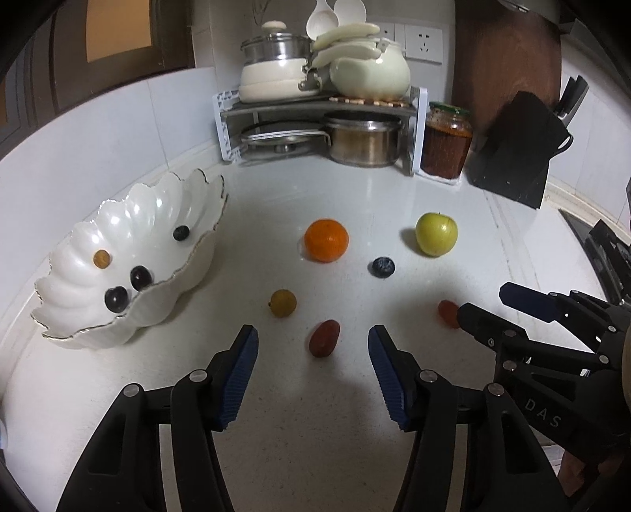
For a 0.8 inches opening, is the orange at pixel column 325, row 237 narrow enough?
no

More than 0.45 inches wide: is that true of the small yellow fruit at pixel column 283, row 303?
yes

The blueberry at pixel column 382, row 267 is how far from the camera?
8.7 inches or so.

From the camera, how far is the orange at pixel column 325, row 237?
About 9.0 inches from the camera.

